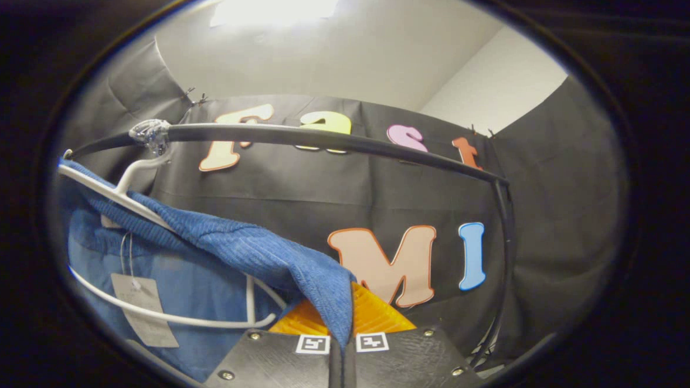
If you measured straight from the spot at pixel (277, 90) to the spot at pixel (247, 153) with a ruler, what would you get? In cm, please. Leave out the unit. 141.1
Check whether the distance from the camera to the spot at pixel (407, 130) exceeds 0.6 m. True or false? true
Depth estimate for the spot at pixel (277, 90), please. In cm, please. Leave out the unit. 153.0
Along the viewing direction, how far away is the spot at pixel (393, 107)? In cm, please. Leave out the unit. 96.3
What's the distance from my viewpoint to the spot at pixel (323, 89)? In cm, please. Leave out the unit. 169.3
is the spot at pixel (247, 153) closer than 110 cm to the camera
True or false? true
